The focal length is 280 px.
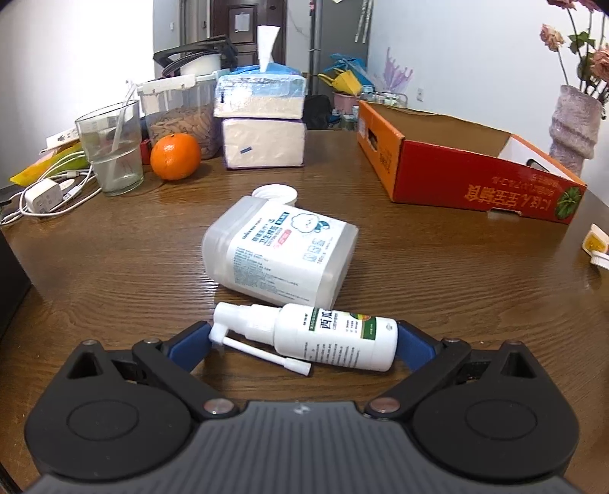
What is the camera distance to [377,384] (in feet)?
0.448

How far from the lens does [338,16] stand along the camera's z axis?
202.9 cm

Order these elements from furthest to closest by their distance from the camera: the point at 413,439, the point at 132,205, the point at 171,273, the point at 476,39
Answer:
the point at 476,39 > the point at 132,205 > the point at 171,273 > the point at 413,439

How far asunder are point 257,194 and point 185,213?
0.240ft

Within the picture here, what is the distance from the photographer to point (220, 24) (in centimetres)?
309.8

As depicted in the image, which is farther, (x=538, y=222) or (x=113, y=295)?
(x=538, y=222)

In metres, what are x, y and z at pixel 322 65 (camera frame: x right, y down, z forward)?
(0.187, -1.852, 2.361)

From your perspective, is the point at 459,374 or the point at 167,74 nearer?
the point at 459,374

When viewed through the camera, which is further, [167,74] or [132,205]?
[167,74]

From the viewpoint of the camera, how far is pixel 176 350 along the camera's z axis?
0.101 m

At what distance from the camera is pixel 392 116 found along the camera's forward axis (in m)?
0.423

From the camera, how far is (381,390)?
134 millimetres

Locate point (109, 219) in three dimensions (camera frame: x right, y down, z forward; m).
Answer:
(-0.206, -0.037, 0.251)

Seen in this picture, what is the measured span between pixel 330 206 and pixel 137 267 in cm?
18.3

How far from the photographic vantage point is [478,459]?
3.6cm

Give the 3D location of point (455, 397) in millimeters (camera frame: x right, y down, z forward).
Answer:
(38, 36, 57)

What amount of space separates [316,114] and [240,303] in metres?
1.513

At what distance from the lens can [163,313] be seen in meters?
0.167

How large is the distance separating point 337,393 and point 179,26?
3572 millimetres

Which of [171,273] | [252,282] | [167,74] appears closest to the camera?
[252,282]

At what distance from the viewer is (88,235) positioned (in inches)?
8.98

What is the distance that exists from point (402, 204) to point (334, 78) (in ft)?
8.188

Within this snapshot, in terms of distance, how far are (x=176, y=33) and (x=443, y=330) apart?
3432mm
